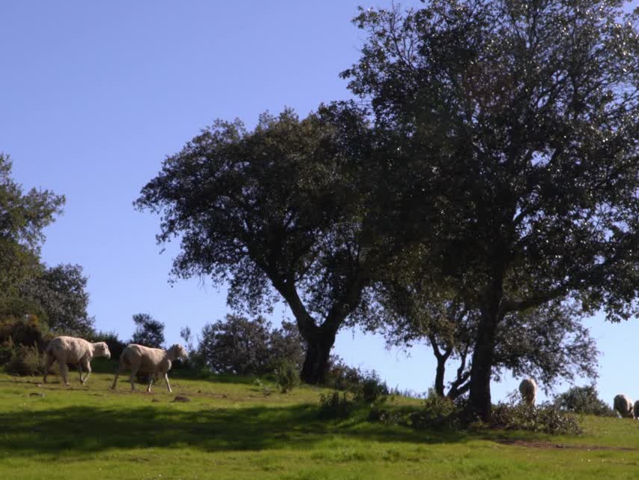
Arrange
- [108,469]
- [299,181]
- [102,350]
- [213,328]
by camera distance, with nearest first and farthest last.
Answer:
[108,469], [102,350], [299,181], [213,328]

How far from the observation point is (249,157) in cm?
5048

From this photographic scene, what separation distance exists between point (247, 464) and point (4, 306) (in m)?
32.8

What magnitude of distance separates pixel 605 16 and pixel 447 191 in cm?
755

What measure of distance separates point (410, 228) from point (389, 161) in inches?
97.6

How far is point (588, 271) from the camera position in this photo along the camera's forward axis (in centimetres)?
3004

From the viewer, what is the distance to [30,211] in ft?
198

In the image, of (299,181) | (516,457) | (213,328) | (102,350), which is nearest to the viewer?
(516,457)

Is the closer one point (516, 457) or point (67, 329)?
point (516, 457)

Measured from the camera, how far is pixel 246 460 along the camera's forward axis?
71.9 feet

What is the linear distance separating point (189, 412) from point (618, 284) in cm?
1321

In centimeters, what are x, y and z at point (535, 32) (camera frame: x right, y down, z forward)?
(676, -648, 3162)

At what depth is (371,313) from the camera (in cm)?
5142

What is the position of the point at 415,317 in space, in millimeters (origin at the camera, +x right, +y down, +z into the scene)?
(4675, 3791, 48938)

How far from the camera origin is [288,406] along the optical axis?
31.0 meters

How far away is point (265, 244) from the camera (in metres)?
50.9

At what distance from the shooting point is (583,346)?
57.0m

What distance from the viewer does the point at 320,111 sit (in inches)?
1371

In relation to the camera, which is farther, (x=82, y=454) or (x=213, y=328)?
(x=213, y=328)

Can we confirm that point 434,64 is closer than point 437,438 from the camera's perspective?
No

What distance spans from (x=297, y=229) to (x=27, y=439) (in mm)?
29046

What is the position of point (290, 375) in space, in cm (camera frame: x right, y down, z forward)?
(-120, 556, 4086)

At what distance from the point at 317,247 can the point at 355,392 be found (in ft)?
58.6
